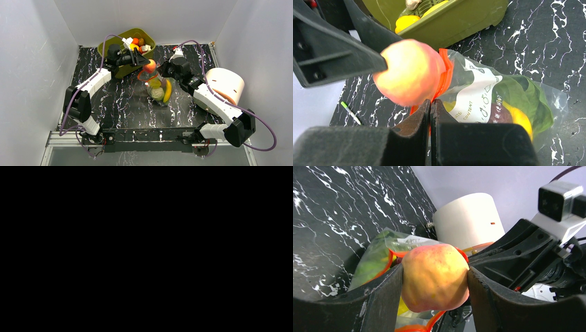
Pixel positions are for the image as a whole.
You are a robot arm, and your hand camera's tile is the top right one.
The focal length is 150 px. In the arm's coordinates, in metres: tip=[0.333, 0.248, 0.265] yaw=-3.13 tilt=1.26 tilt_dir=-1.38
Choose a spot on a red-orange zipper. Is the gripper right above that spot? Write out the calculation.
Red-orange zipper: pixel (445, 74)
Where the gripper would land: (485, 120)
Gap right in the image ≈ 0.011 m, ignoring height (the point only appears left of the landing spot because of the viewpoint)
Gap up in the image ≈ 0.031 m
Image right, in the arm's axes = (cos(yaw), sin(yaw)) = (cos(-3.13), sin(-3.13)) = (-1.000, -0.012)
Image up, in the arm's axes = (-sin(yaw), cos(yaw)) = (0.012, -1.000)
Move = gap right * image right + gap up * image up = 0.011 * (-1.000, -0.012) + 0.031 * (0.012, -1.000) = (-0.011, -0.031) m
Target = tip + move = (0.333, 0.248) + (-0.011, -0.031) = (0.322, 0.217) m
Distance to move = sqrt((-0.011)^2 + (-0.031)^2) = 0.033 m
Lined up (within 0.02 m)? 0.033 >= 0.02, so no
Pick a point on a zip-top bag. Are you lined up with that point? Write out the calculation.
Zip-top bag: pixel (479, 93)
Where the gripper would land: (485, 120)
Gap right in the image ≈ 0.037 m, ignoring height (the point only appears left of the landing spot because of the viewpoint)
Gap up in the image ≈ 0.015 m
Image right, in the arm's axes = (cos(yaw), sin(yaw)) = (cos(-3.13), sin(-3.13)) = (-1.000, -0.012)
Image up, in the arm's axes = (-sin(yaw), cos(yaw)) = (0.012, -1.000)
Move = gap right * image right + gap up * image up = 0.037 * (-1.000, -0.012) + 0.015 * (0.012, -1.000) = (-0.037, -0.015) m
Target = tip + move = (0.333, 0.248) + (-0.037, -0.015) = (0.296, 0.233) m
Distance to move = sqrt((-0.037)^2 + (-0.015)^2) = 0.040 m
Lined up (within 0.02 m)? 0.040 >= 0.02, so no
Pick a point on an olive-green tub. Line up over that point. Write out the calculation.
Olive-green tub: pixel (465, 19)
Where the gripper would land: (485, 120)
Gap right in the image ≈ 0.002 m
Gap up in the image ≈ 0.215 m
Image right, in the arm's axes = (cos(yaw), sin(yaw)) = (cos(-3.13), sin(-3.13)) = (-1.000, -0.012)
Image up, in the arm's axes = (-sin(yaw), cos(yaw)) = (0.012, -1.000)
Move = gap right * image right + gap up * image up = 0.002 * (-1.000, -0.012) + 0.215 * (0.012, -1.000) = (0.001, -0.215) m
Target = tip + move = (0.333, 0.248) + (0.001, -0.215) = (0.334, 0.033) m
Distance to move = sqrt(0.001^2 + (-0.215)^2) = 0.215 m
Lined up to begin with (within 0.02 m)? 0.215 >= 0.02, so no
